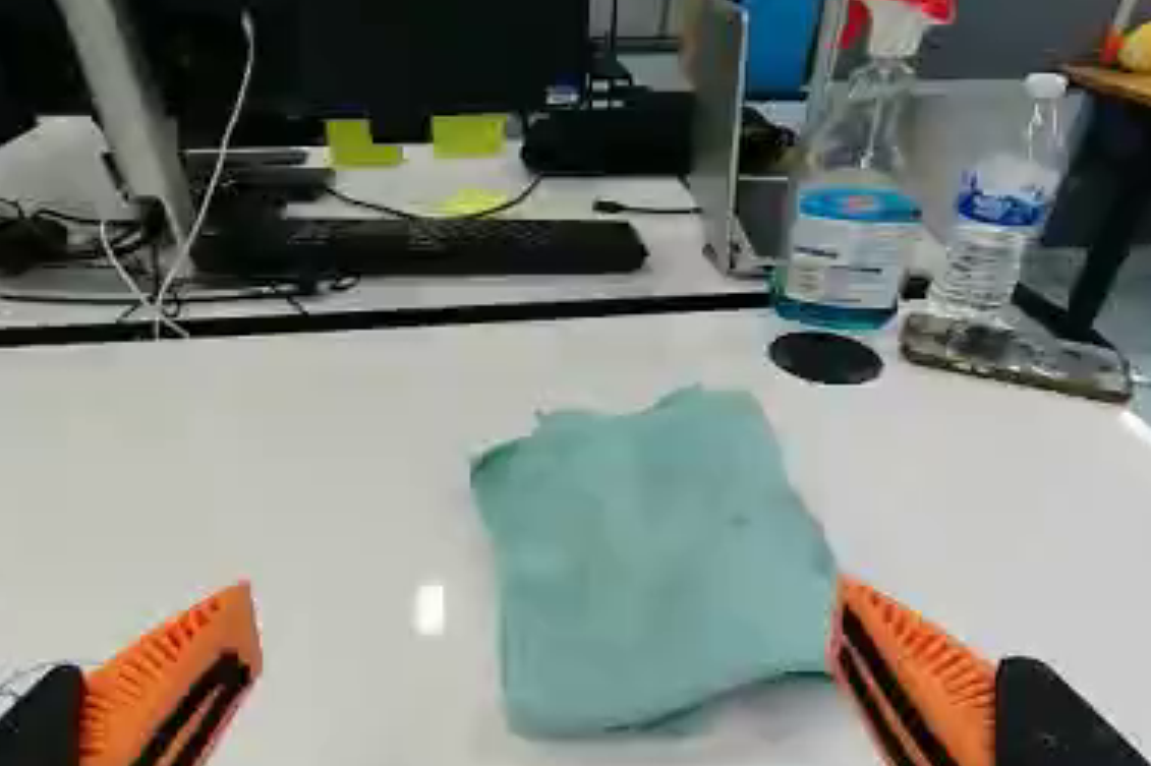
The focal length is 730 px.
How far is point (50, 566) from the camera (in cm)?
41.1
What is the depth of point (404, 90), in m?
0.70
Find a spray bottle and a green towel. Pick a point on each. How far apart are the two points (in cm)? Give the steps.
Spray bottle: pixel (850, 239), depth ≈ 59.4 cm
Green towel: pixel (660, 550), depth ≈ 38.9 cm
Difference across the image ≈ 29.4 cm
Depth difference = 59.4 − 38.9 = 20.5 cm
Distance = √(difference across the image² + depth difference²) = √(29.4² + 20.5²) = 35.8 cm
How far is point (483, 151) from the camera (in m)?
0.80
